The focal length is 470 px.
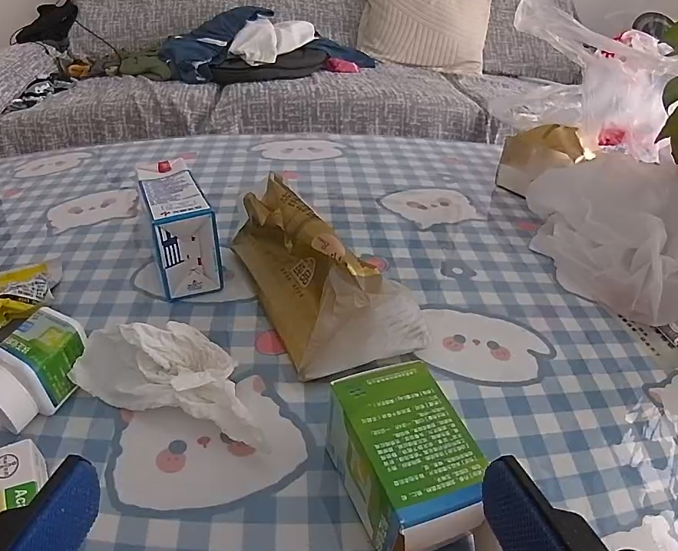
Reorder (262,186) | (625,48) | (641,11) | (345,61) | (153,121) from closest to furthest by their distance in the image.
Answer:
(625,48) < (262,186) < (153,121) < (345,61) < (641,11)

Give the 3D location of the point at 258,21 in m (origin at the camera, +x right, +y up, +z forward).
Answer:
(-0.216, 0.749, 1.233)

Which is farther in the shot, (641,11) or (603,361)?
(641,11)

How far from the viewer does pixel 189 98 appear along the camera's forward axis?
104.3 centimetres

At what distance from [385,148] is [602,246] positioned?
1.032ft

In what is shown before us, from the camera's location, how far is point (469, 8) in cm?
141.1

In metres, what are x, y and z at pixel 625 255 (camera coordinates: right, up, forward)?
(0.244, 0.023, 0.352)

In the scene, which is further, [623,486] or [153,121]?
[153,121]

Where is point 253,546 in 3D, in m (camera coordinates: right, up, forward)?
(-0.036, -0.118, 0.181)

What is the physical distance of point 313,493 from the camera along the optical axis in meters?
0.207

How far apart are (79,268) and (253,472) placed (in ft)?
0.782

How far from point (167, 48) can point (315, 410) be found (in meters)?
1.295

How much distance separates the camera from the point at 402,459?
0.170 metres

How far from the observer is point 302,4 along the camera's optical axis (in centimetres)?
145.1

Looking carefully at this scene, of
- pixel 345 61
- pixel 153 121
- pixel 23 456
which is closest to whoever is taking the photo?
pixel 23 456

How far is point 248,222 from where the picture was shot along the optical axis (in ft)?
1.163

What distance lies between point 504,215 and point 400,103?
0.716 meters

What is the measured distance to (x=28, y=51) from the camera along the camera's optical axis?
1187 mm

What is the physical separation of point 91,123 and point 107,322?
940 mm

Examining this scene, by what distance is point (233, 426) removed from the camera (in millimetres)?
221

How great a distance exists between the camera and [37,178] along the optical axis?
0.505 meters

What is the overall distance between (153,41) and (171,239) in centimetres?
146.8

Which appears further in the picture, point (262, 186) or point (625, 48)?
point (262, 186)
